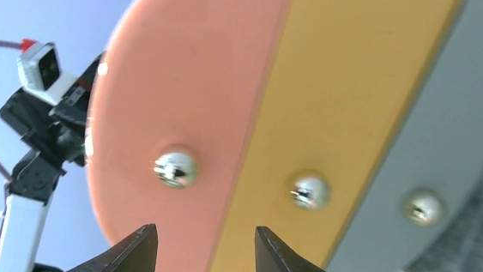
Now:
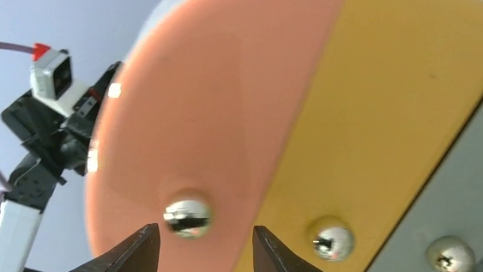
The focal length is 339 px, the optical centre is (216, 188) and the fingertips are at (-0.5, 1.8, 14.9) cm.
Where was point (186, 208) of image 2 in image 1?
[174, 161]
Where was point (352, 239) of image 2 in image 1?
[328, 190]
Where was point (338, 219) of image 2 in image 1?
[314, 171]
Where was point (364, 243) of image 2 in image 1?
[340, 194]
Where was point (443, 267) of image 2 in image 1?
[418, 217]
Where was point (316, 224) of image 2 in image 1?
[295, 176]
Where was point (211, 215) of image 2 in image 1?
[197, 167]
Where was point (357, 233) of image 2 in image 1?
[332, 185]
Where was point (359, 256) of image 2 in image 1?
[337, 207]
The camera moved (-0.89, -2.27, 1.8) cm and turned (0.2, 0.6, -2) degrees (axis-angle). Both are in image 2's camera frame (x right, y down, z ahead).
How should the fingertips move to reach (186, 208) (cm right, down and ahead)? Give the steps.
Match in image 1: (174, 161)
Lens distortion: small
Corrected for the turn = (174, 161) rotated by (-0.2, -0.6, 2) degrees = (171, 161)
Disparity in y = 161 − 208 = -47 px
Pixels from centre = 161 − 188 = -27 px
Depth = (focal length × move down − pixels from centre × move ahead) / disparity = (339 × (-2.27) − (-27) × 1.8) / (-47) = (-769.53 − (-48.6)) / (-47) = -720.93 / (-47) = 15.3 cm
Right of the camera = (x − centre x) × depth / focal length = (186 − 216) × 15.3 / 339 = -1.4 cm
Down from the camera = (y − centre y) × depth / focal length = (208 − 188) × 15.3 / 339 = 0.9 cm
From the fingertips = (right, down, depth) − fingertips = (-1.4, 0.9, 15.3) − (-0.5, 1.8, 14.9) = (-0.9, -0.9, 0.4) cm
Would the fingertips close on that exact spot? maybe
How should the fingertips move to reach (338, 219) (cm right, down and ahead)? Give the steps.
Match in image 1: (314, 171)
Lens distortion: small
Corrected for the turn = (314, 171) rotated by (-0.2, -0.6, 2) degrees = (311, 176)
Disparity in y = 176 − 219 = -43 px
Pixels from centre = 176 − 188 = -12 px
Depth = (focal length × move down − pixels from centre × move ahead) / disparity = (339 × (-2.27) − (-12) × 1.8) / (-43) = (-769.53 − (-21.6)) / (-43) = -747.93 / (-43) = 17.4 cm
Right of the camera = (x − centre x) × depth / focal length = (338 − 216) × 17.4 / 339 = 6.3 cm
Down from the camera = (y − centre y) × depth / focal length = (219 − 188) × 17.4 / 339 = 1.6 cm
From the fingertips = (right, down, depth) − fingertips = (6.3, 1.6, 17.4) − (-0.5, 1.8, 14.9) = (6.8, -0.2, 2.5) cm
Would the fingertips close on that exact spot? no
